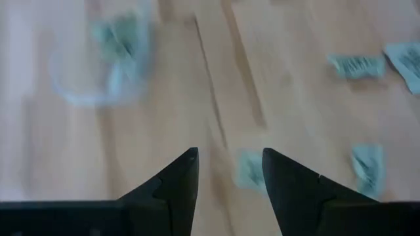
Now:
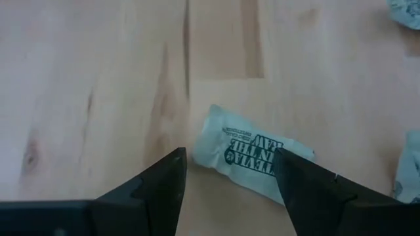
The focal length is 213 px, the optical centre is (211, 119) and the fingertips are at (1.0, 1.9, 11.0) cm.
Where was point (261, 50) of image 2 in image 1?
[261, 107]
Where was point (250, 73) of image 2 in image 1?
[257, 123]
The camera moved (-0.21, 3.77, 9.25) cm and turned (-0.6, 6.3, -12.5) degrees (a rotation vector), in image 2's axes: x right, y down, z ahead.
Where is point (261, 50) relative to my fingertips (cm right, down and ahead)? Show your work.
In image 1: (261, 107)
Lens distortion: small
Corrected for the turn = (261, 107) rotated by (0.6, -6.3, 12.5) degrees = (239, 113)
Disparity in y = 113 − 50 = 63 px
Pixels from centre = 113 − 119 = -6 px
Depth = (focal length × move down − pixels from centre × move ahead) / disparity = (213 × 3.77 − (-6) × 9.25) / 63 = (803.01 − (-55.5)) / 63 = 858.51 / 63 = 13.6 cm
Right of the camera = (x − centre x) × depth / focal length = (261 − 211) × 13.6 / 213 = 3.2 cm
Down from the camera = (y − centre y) × depth / focal length = (50 − 119) × 13.6 / 213 = -4.4 cm
Offset = (right, down, depth) − fingertips = (3.2, -4.4, 13.6) − (1.0, 1.9, 11.0) = (2.2, -6.3, 2.6) cm
If I closed now, would that point be between the fingertips? no
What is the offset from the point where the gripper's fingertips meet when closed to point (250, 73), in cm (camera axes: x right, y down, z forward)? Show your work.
In image 1: (257, 123)
Lens distortion: small
Corrected for the turn = (257, 123) rotated by (0.6, -6.3, 12.5) degrees = (231, 128)
Disparity in y = 128 − 73 = 55 px
Pixels from centre = 128 − 119 = 9 px
Depth = (focal length × move down − pixels from centre × move ahead) / disparity = (213 × 3.77 − 9 × 9.25) / 55 = (803.01 − 83.25) / 55 = 719.76 / 55 = 13.1 cm
Right of the camera = (x − centre x) × depth / focal length = (250 − 211) × 13.1 / 213 = 2.4 cm
Down from the camera = (y − centre y) × depth / focal length = (73 − 119) × 13.1 / 213 = -2.8 cm
Offset = (right, down, depth) − fingertips = (2.4, -2.8, 13.1) − (1.0, 1.9, 11.0) = (1.4, -4.7, 2.1) cm
If I closed now, would that point be between the fingertips? no
